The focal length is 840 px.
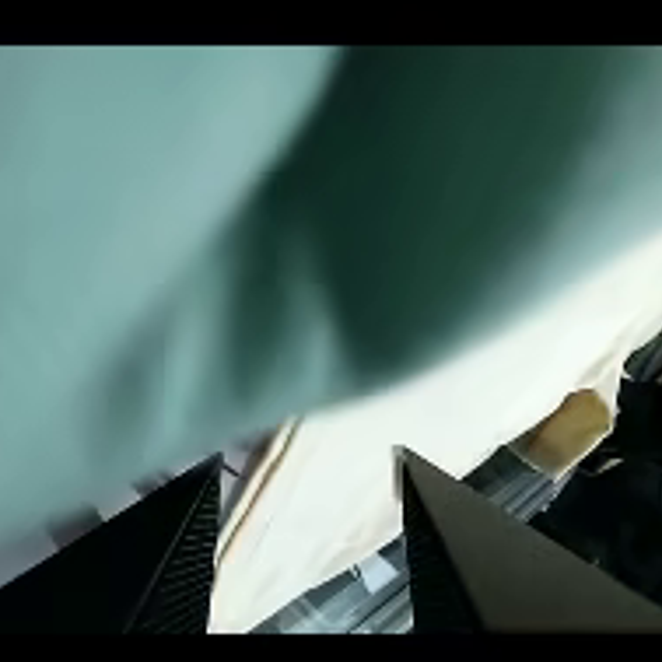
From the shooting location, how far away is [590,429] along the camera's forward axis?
591mm

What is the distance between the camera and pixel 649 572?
1.615 metres

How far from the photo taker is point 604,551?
165.4cm

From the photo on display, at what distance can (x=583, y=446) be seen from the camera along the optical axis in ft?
1.953

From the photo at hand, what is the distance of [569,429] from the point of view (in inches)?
23.34
